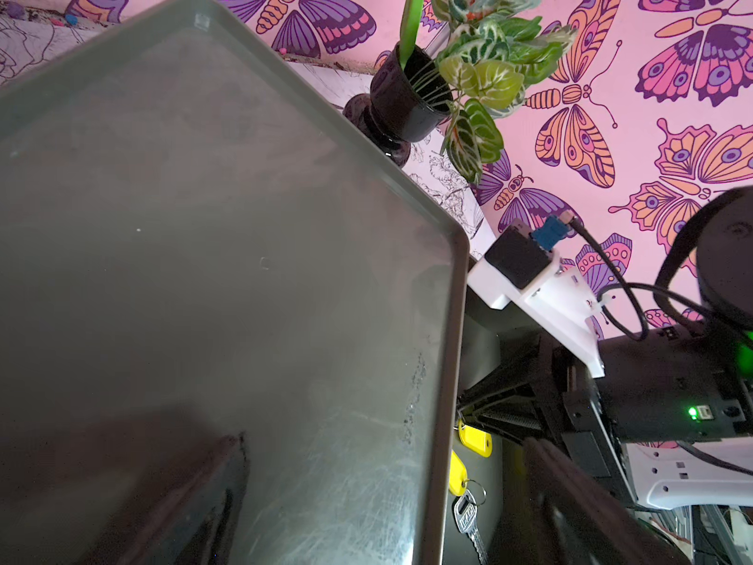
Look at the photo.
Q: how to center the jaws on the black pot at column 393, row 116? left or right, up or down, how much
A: 0.8 cm right and 7.8 cm up
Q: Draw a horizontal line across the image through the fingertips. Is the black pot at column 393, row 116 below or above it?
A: above
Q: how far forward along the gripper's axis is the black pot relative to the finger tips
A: 33.8 cm
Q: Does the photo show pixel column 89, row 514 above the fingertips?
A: no
